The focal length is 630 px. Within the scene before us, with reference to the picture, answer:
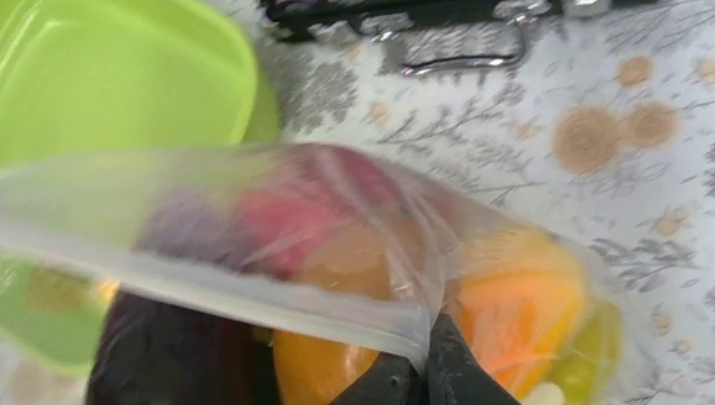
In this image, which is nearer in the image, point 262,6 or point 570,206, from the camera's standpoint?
point 570,206

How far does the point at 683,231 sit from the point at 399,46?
241 millimetres

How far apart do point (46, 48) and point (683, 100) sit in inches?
21.74

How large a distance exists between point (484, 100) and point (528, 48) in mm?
46

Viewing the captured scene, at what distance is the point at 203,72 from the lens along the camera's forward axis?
1.803ft

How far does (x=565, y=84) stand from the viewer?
0.43 meters

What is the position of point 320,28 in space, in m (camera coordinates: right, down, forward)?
(-0.025, -0.124, 0.471)

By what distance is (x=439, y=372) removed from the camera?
10.3cm

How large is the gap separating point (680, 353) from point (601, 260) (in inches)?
2.94

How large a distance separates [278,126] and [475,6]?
0.17 metres

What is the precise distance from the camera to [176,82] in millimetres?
559

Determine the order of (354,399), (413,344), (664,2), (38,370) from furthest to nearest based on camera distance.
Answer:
1. (38,370)
2. (664,2)
3. (413,344)
4. (354,399)

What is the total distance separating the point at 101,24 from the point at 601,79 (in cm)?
44.0

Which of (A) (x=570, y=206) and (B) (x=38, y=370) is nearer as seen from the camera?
(A) (x=570, y=206)

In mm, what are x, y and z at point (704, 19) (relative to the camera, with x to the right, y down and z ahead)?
(226, -120, 398)

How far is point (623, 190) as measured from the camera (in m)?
0.40

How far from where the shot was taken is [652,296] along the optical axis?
37.8 cm

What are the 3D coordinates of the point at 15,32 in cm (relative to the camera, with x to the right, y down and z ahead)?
(-31.1, -15.4, 63.1)

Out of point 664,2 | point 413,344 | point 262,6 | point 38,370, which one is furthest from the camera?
point 38,370

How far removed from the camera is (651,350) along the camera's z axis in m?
0.37

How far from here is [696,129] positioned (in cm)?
38.7

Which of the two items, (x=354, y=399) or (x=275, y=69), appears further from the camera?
(x=275, y=69)

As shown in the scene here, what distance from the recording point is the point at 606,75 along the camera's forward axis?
41.7 centimetres
